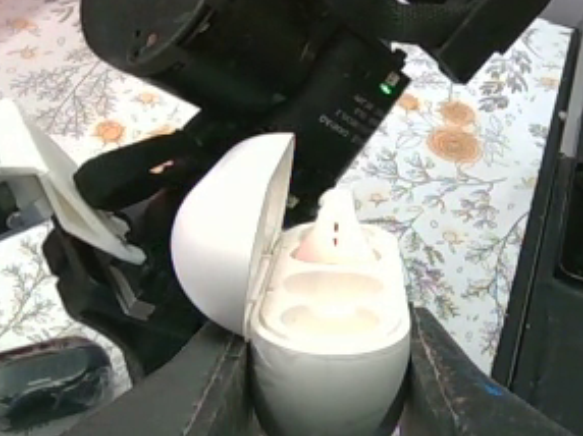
From the lens, the surface at (113,335) is about 30 centimeters away.
The camera sees the surface at (237,377) at a depth of 11 centimeters.
A straight line from the surface at (547,229) to the surface at (139,58) would be 36 centimeters long.
The surface at (547,229) is at a depth of 52 centimeters.
In this photo, of the surface at (575,200) and the surface at (155,286), the more distant one is the surface at (575,200).
When the surface at (74,117) and the surface at (139,58) are compared by distance to the camera, the closer is the surface at (139,58).
The surface at (155,286) lies at a distance from the surface at (113,335) of about 4 centimeters.
